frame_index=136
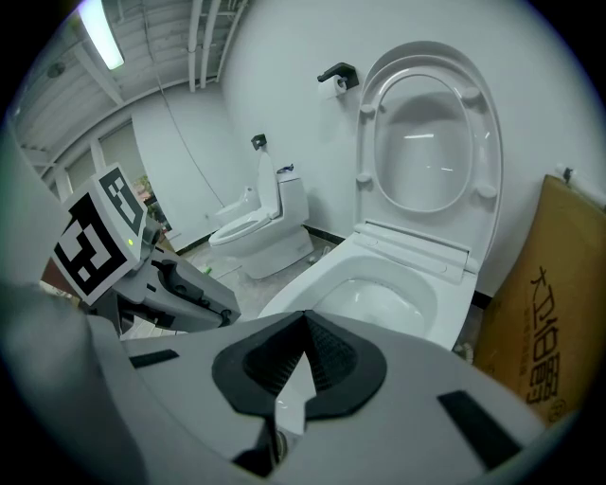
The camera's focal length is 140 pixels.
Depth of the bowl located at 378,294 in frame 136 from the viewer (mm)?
411 mm from the camera.

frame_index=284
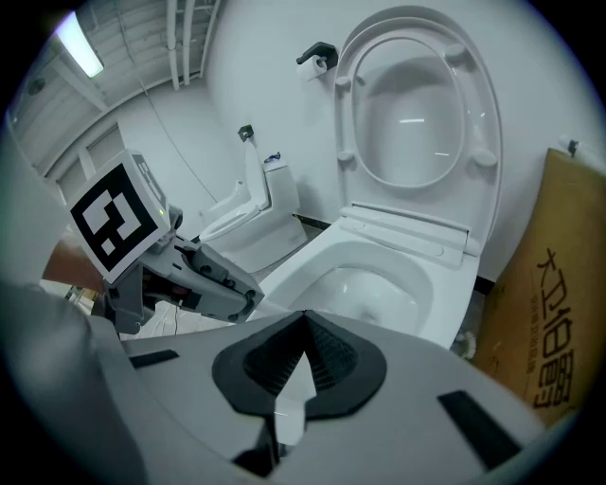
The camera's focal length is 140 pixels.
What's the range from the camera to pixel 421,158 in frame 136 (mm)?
275 mm.

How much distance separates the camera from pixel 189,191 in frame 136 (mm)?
1887 mm from the camera.

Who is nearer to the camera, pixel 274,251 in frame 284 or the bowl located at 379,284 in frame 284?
The bowl located at 379,284 in frame 284 sits closer.

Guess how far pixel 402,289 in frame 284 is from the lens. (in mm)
That's 313 mm.

